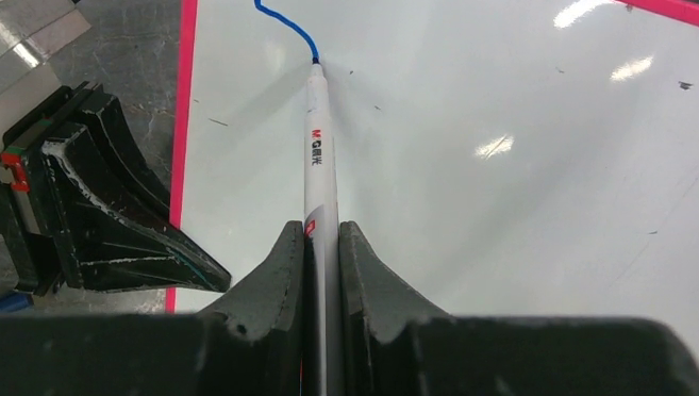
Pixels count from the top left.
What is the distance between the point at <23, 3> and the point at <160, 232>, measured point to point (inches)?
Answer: ~4.7in
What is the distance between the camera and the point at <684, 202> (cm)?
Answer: ~19.3cm
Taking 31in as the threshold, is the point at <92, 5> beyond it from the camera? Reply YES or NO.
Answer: NO
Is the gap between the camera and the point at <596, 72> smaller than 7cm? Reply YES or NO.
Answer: NO
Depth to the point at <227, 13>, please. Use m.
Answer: ~0.173m
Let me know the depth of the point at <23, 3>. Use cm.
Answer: ~16.0cm
